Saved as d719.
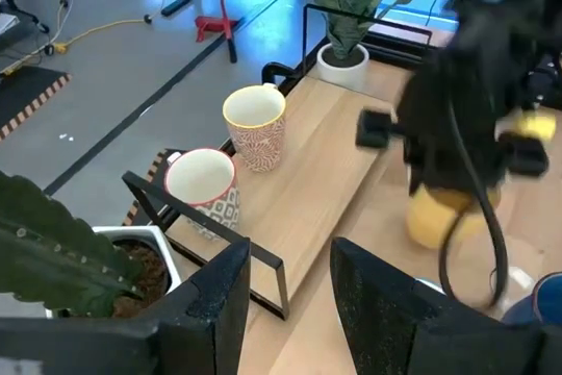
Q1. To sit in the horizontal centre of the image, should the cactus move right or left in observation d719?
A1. Right.

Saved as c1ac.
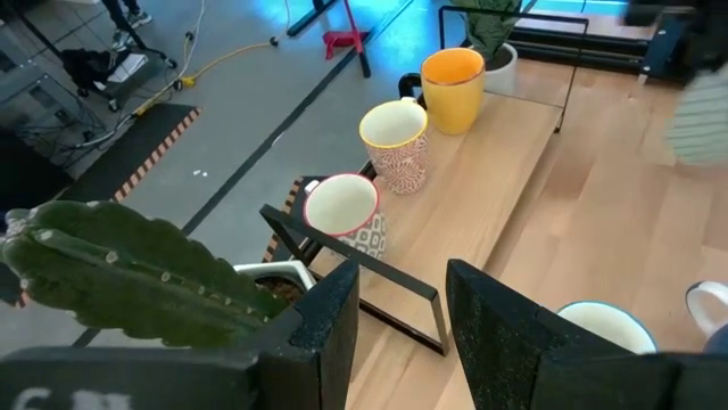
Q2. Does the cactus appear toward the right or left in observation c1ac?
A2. Left.

